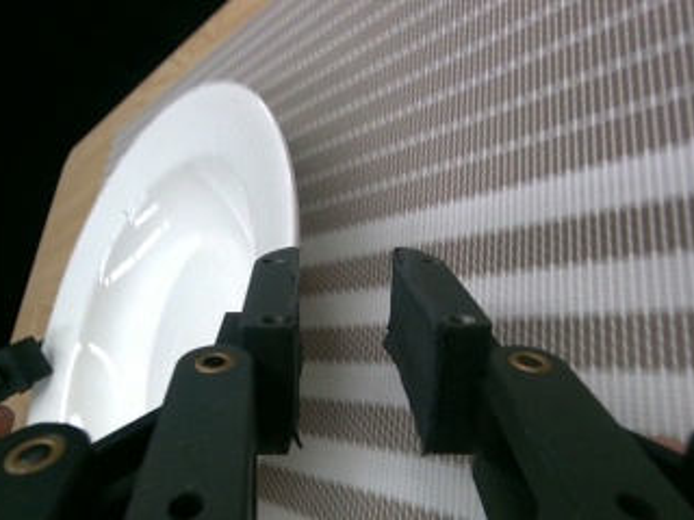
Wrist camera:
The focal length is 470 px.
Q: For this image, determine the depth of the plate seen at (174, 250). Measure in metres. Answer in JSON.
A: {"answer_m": 0.229}
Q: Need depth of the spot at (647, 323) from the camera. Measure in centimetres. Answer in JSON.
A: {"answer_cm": 9.7}
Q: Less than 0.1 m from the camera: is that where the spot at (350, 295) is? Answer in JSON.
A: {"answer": false}
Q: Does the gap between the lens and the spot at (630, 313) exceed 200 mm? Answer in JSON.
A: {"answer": false}
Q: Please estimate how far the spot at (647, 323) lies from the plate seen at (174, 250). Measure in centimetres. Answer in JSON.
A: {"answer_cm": 19.7}
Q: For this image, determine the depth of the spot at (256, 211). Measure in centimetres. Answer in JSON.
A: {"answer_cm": 15.7}
